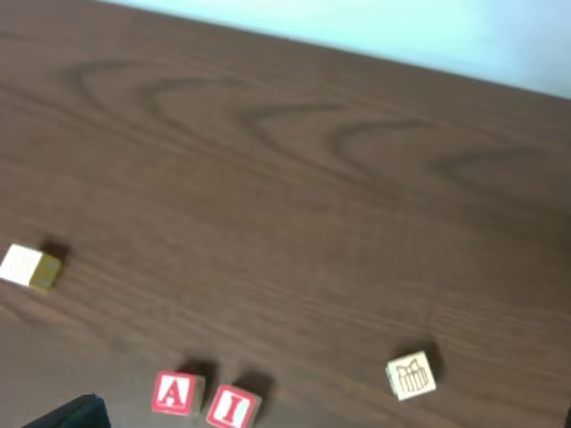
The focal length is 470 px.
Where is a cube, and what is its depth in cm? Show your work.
Position in the image: (28, 268)
Edges: (23, 285), (35, 250)
Span in pixels = √((35 - 23)² + (285 - 250)²) = 37 px
True span ≈ 3.2 cm
Depth = focal length · true span / span in pixels = 470 · 3.2 / 37 = 40.6 cm
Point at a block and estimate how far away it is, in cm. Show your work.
Position in the image: (230, 417)
Edges: (213, 402), (254, 418)
Span in pixels = √((254 - 213)² + (418 - 402)²) = 44 px
True span ≈ 3.4 cm
Depth = focal length · true span / span in pixels = 470 · 3.4 / 44 = 36.3 cm
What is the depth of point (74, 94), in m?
0.486
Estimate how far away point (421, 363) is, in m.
0.365
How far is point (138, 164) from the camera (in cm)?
45.9
